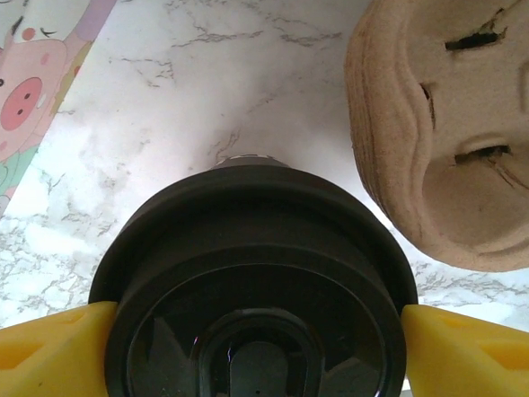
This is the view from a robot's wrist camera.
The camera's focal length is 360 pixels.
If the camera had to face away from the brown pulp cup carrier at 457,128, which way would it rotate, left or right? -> Left
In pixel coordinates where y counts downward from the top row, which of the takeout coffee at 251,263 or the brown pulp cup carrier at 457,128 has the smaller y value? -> The brown pulp cup carrier
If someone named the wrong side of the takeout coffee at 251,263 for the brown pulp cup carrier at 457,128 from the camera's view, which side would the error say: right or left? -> Left
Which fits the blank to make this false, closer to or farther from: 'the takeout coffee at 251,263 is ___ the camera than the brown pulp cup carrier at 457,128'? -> Farther from
